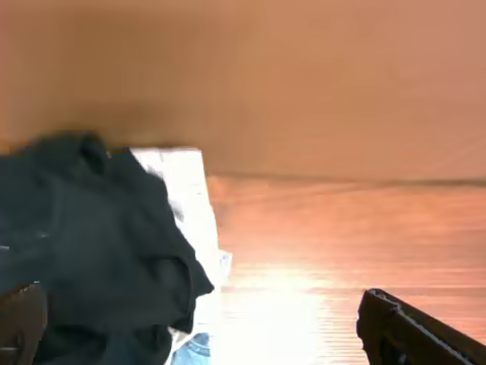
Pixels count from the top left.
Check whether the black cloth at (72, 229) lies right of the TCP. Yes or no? no
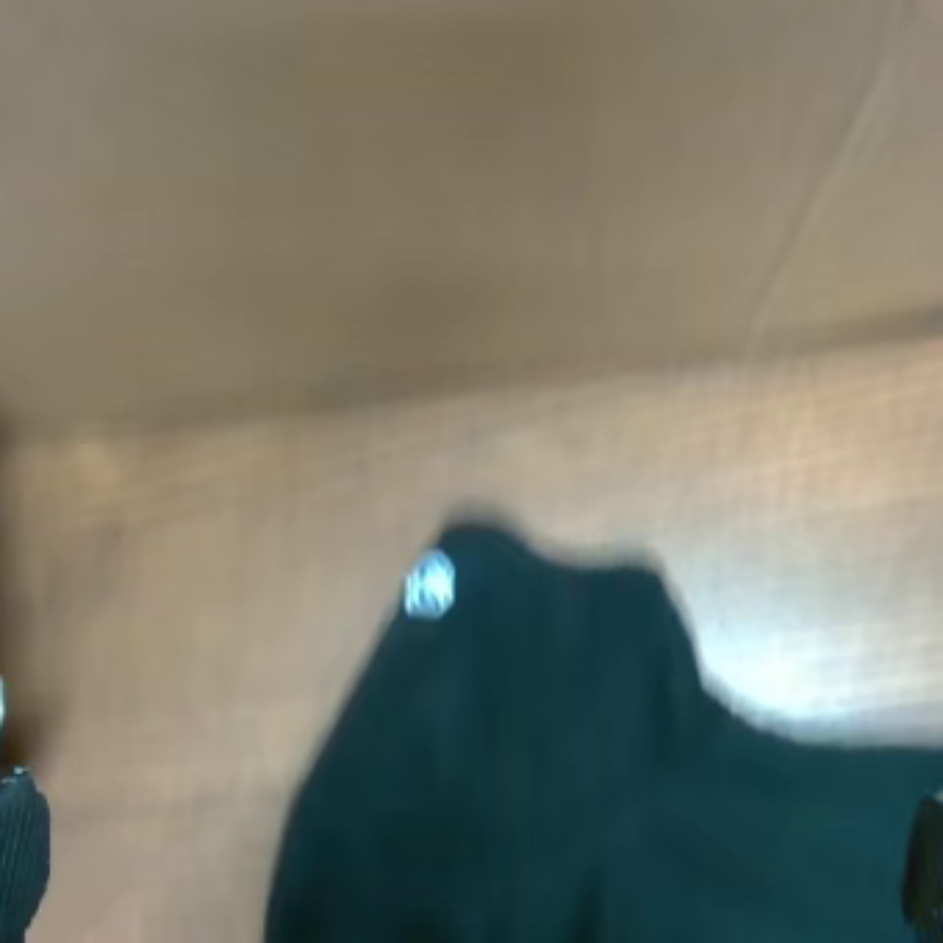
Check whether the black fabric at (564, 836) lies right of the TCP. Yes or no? yes
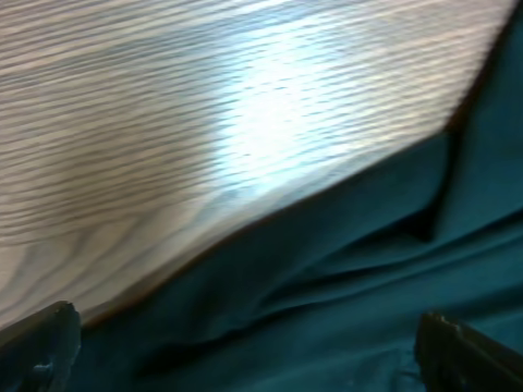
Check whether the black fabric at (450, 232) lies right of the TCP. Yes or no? yes
